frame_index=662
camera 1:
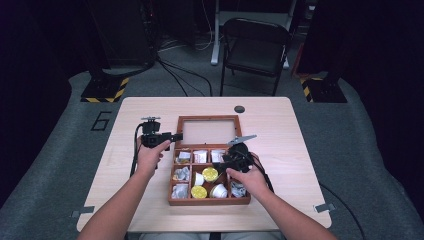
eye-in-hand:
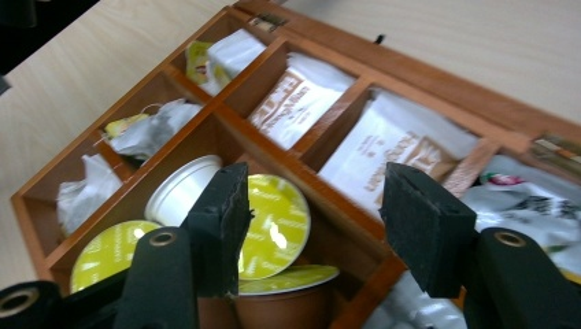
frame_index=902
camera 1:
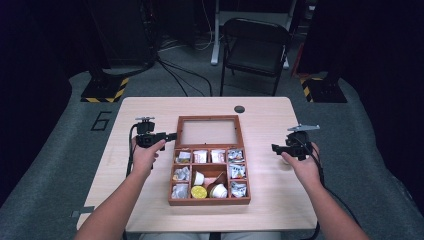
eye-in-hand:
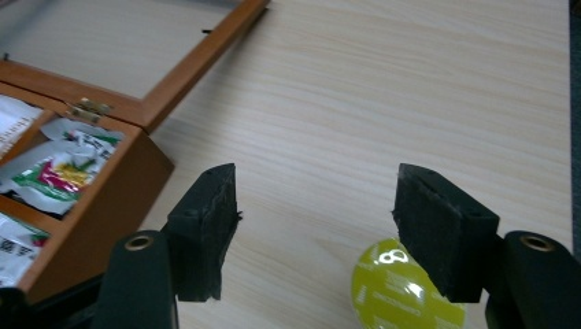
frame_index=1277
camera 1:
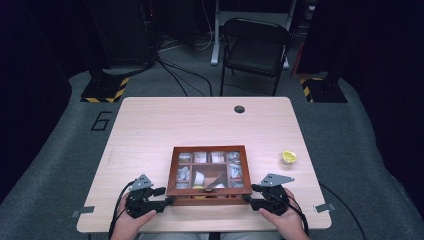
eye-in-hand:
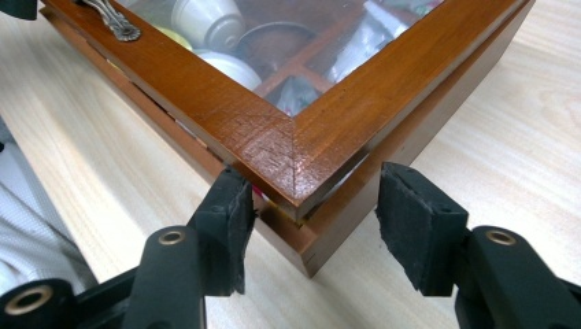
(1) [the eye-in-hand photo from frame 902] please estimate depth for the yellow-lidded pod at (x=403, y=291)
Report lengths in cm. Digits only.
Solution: 13.9
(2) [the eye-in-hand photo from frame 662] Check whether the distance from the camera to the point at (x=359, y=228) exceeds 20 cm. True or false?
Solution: False
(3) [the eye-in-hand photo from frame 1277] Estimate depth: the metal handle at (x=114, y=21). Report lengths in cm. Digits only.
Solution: 14.6
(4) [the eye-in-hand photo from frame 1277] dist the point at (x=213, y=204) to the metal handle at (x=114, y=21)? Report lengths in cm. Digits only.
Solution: 12.8
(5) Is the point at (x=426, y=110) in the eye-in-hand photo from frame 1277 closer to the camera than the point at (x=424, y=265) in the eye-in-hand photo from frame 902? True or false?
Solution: False
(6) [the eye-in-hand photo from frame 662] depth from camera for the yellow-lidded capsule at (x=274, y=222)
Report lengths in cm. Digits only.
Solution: 14.3
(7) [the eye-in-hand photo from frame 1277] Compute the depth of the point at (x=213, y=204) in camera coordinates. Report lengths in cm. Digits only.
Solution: 7.2
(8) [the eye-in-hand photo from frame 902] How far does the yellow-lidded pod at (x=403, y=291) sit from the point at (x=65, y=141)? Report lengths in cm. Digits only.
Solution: 21.2
